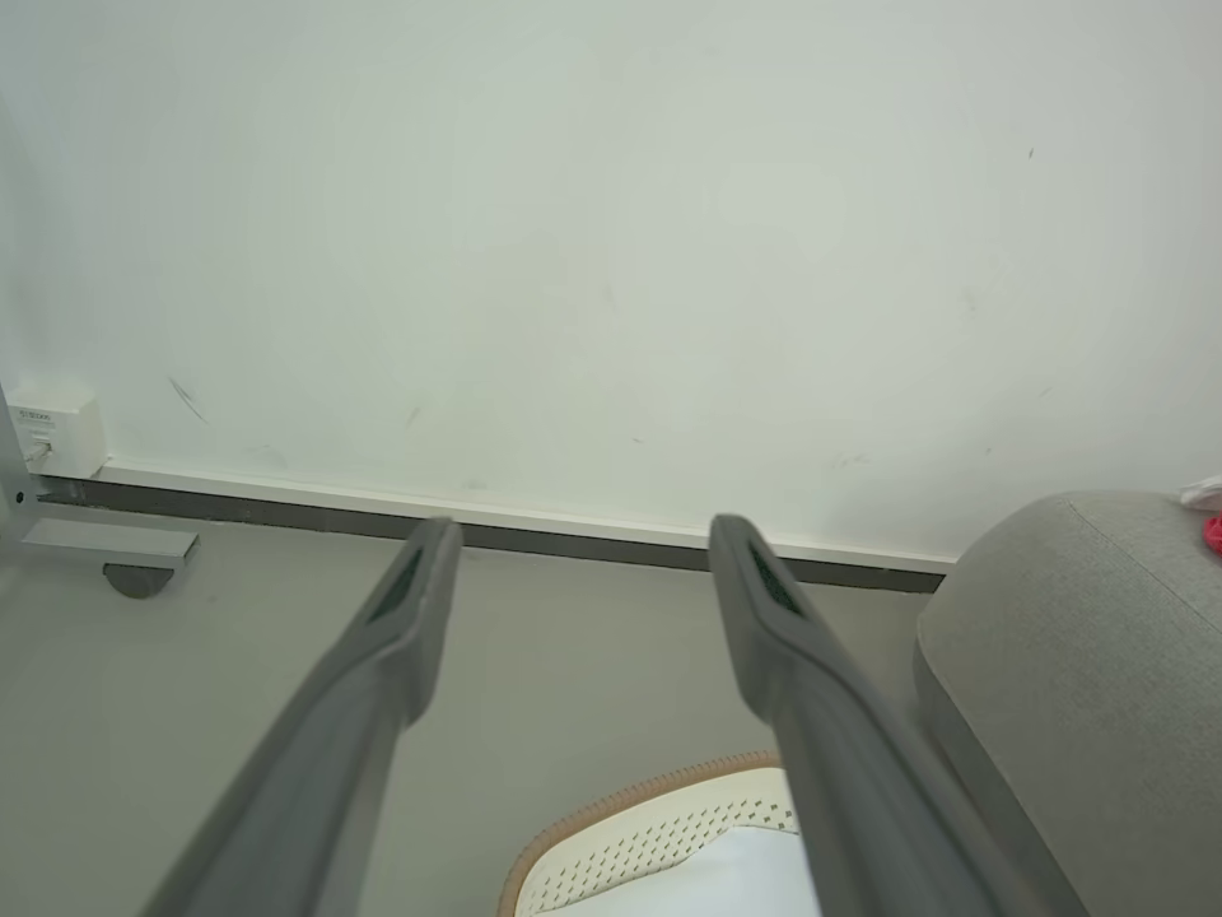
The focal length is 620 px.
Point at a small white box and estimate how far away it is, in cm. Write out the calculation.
Position in the image: (56, 432)
Opposite edges: (52, 387), (64, 477)
Size in the image = √((64 − 52)² + (477 − 387)²) = 91 px
Physical size ≈ 10.4 cm
Depth = focal length × physical size / size in the image = 620 × 10.4 / 91 = 70.9 cm
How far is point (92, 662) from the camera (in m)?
0.60
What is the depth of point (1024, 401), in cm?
78.9
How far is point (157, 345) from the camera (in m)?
0.68
